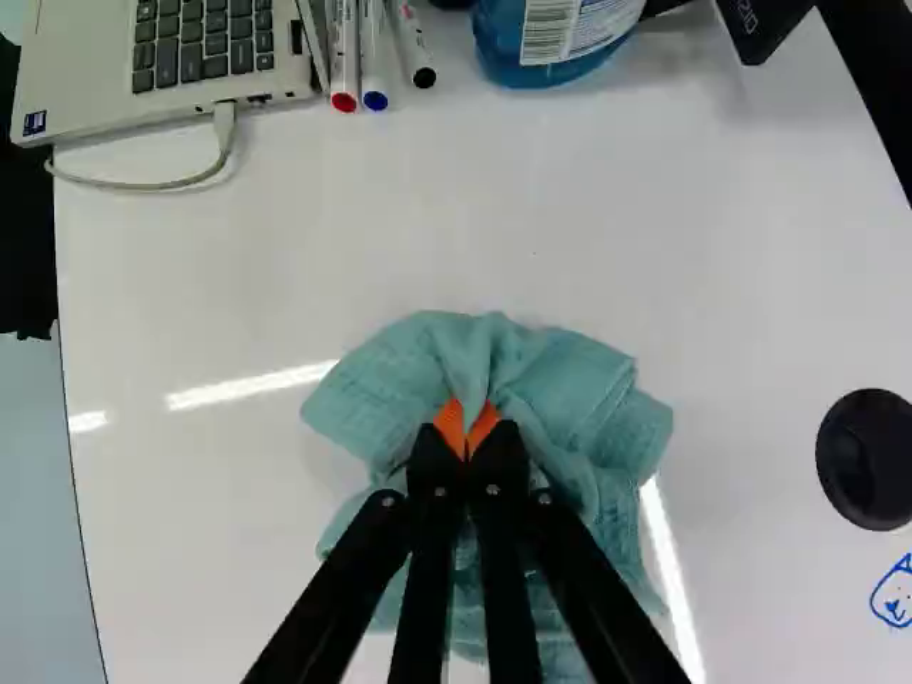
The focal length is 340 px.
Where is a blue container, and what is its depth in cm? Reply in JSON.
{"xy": [590, 29], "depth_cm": 20.3}
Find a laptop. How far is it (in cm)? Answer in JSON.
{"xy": [106, 64], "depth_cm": 23.2}
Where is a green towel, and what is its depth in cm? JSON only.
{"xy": [596, 435], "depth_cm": 18.8}
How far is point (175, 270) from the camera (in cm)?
22.5
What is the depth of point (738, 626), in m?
0.197
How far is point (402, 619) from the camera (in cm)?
8.8
